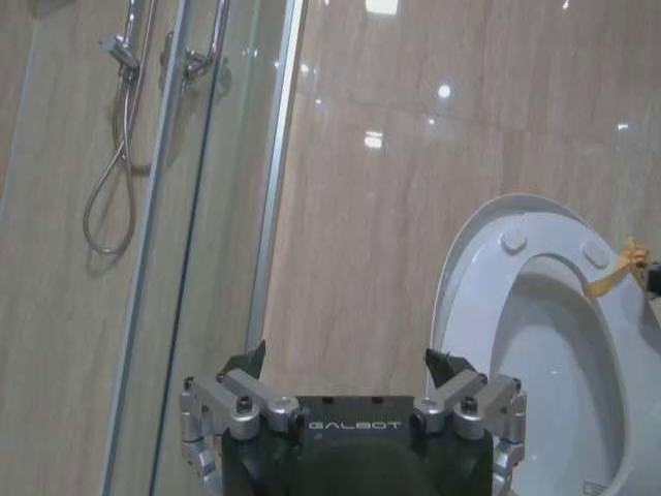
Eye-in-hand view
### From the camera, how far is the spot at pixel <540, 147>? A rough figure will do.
approximately 91 centimetres

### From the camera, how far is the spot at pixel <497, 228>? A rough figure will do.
approximately 61 centimetres

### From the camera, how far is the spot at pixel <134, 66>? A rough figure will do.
approximately 99 centimetres

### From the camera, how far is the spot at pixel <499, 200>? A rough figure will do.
approximately 67 centimetres

